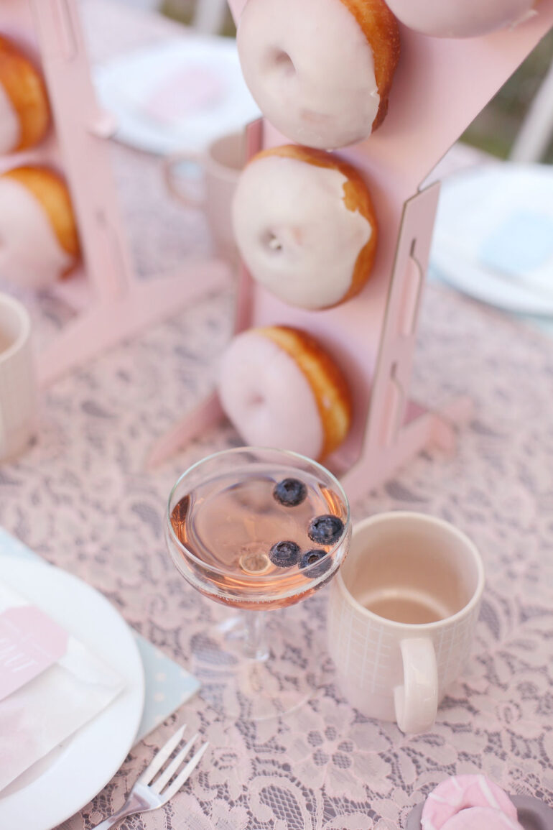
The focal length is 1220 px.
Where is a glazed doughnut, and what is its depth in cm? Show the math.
Position in the image: (305, 226)
Endpoints: (270, 149), (340, 302)
Size in the image = √((340 - 270)² + (302 - 149)²) = 168 px
True size ≈ 9.1 cm
Depth = focal length · true size / size in the image = 1220 · 9.1 / 168 = 66.1 cm
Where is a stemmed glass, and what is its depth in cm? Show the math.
Position in the image: (257, 571)
Endpoints: (257, 449), (257, 718)
Size in the image = 718 - 449 = 269 px
True size ≈ 14.2 cm
Depth = focal length · true size / size in the image = 1220 · 14.2 / 269 = 64.4 cm
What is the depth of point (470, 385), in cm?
86.9
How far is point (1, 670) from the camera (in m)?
0.61
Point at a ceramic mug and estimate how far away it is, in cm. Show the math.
Position in the image: (403, 616)
Endpoints: (388, 718), (418, 513)
Size in the image = √((418 - 388)² + (718 - 513)²) = 207 px
True size ≈ 10.6 cm
Depth = focal length · true size / size in the image = 1220 · 10.6 / 207 = 62.5 cm
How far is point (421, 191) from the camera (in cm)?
66.0
